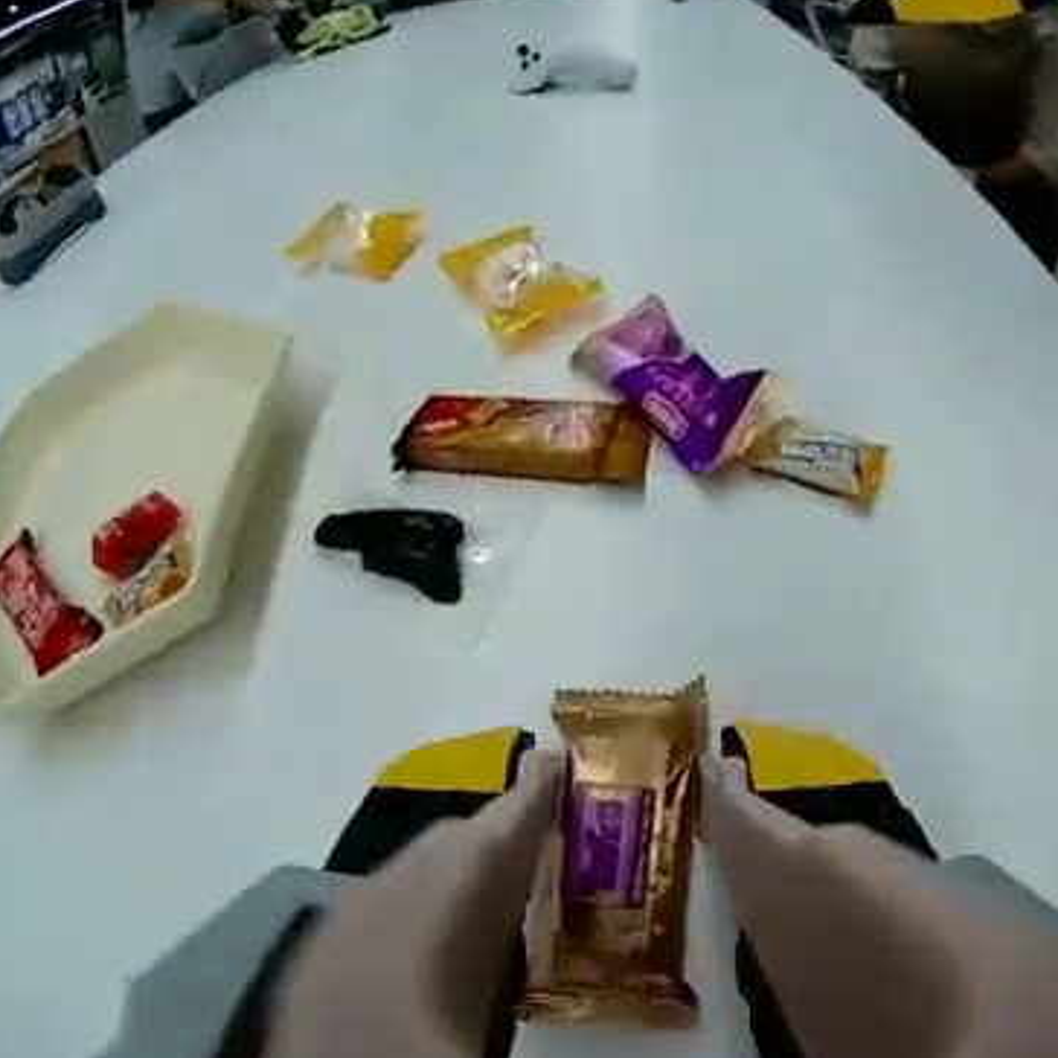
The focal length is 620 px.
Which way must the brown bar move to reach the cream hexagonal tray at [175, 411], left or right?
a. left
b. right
a.
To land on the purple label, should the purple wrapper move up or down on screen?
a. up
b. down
b.
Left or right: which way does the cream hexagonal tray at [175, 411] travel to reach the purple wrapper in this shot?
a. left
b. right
b.
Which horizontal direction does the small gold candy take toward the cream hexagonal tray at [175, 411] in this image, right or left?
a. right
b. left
b.
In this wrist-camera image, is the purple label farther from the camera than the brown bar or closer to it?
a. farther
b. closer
b.
